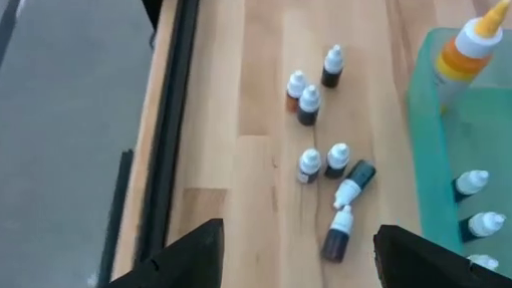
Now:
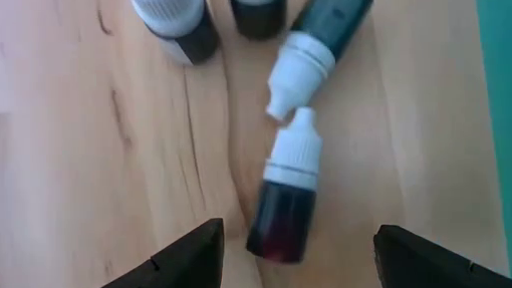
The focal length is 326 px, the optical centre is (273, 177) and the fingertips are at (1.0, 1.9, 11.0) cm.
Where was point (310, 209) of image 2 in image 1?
[346, 242]
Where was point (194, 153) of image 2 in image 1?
[301, 216]
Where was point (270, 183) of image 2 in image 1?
[332, 229]
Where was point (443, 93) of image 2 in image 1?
[403, 210]
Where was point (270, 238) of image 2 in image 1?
[330, 249]
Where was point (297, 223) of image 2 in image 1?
[341, 246]
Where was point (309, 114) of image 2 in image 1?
[349, 208]
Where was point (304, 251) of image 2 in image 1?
[343, 258]
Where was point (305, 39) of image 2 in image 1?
[351, 182]
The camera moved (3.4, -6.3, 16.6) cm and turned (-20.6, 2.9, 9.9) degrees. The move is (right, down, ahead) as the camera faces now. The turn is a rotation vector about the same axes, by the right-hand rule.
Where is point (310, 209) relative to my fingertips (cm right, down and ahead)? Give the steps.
Match in image 1: (346, 242)
Lens distortion: small
Corrected for the turn = (346, 242) rotated by (20.6, -2.9, -9.9) degrees = (329, 112)
Shift in y = 112 - 209 = -97 px
Pixels from centre = 112 - 177 = -65 px
Depth = (focal length * move down - pixels from centre * move ahead) / shift = (326 * (-6.3) - (-65) * 16.6) / (-97) = (-2053.8 - (-1079)) / (-97) = -974.8 / (-97) = 10.0 cm
Right of the camera = (x - centre x) * depth / focal length = (310 - 273) * 10.0 / 326 = 1.1 cm
Down from the camera = (y - centre y) * depth / focal length = (209 - 177) * 10.0 / 326 = 1.0 cm
From the fingertips = (right, down, depth) - fingertips = (1.1, 1.0, 10.0) - (1.0, 1.9, 11.0) = (0.1, -0.9, -1.0) cm
If I closed now, would that point be between the fingertips? maybe
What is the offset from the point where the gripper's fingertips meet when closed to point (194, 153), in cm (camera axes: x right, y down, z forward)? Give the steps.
Match in image 1: (301, 216)
Lens distortion: small
Corrected for the turn = (301, 216) rotated by (20.6, -2.9, -9.9) degrees = (281, 94)
Shift in x = 281 - 194 = 87 px
Pixels from centre = 281 - 273 = 8 px
Depth = (focal length * move right - pixels from centre * move ahead) / shift = (326 * 3.4 - 8 * 16.6) / 87 = (1108.4 - 132.8) / 87 = 975.6 / 87 = 11.2 cm
Right of the camera = (x - centre x) * depth / focal length = (194 - 273) * 11.2 / 326 = -2.7 cm
Down from the camera = (y - centre y) * depth / focal length = (153 - 177) * 11.2 / 326 = -0.8 cm
From the fingertips = (right, down, depth) - fingertips = (-2.7, -0.8, 11.2) - (1.0, 1.9, 11.0) = (-3.7, -2.7, 0.2) cm
If I closed now, would that point be between the fingertips? no
